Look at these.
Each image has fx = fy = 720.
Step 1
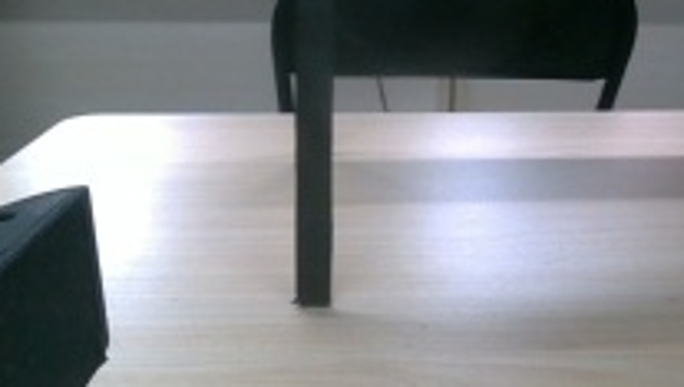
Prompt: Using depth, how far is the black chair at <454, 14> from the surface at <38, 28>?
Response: about 38.8 inches

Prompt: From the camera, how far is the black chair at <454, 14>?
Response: about 30.9 inches

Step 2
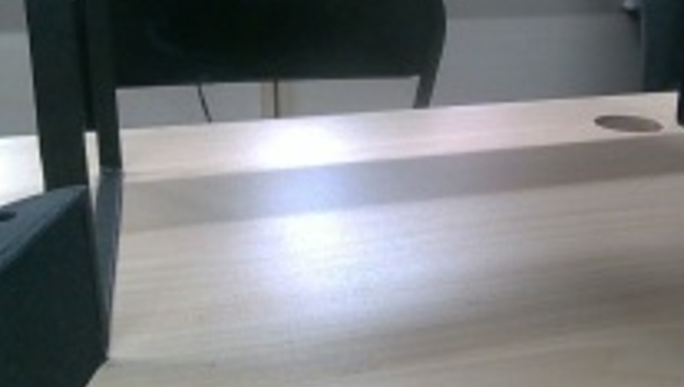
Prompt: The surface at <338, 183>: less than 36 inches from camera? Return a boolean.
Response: true

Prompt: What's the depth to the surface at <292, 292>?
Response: about 13.5 inches

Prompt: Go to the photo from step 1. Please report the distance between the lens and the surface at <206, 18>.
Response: about 58.7 inches

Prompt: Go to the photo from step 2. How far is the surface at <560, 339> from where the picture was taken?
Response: about 11.8 inches

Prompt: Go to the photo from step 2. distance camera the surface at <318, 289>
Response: about 13.7 inches

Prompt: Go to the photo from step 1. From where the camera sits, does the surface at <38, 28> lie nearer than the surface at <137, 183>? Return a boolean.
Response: false

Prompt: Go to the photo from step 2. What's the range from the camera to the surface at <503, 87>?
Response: about 65.6 inches

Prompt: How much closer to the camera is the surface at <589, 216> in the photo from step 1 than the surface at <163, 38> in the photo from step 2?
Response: 12.7 inches

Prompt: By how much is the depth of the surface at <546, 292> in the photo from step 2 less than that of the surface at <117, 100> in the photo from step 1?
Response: 46.2 inches

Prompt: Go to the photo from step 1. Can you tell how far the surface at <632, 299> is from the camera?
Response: about 13.1 inches

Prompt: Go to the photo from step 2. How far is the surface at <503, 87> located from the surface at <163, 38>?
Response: about 42.4 inches

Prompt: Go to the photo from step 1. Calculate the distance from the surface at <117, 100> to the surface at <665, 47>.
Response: about 46.3 inches

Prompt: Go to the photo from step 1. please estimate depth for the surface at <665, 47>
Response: about 59.6 inches

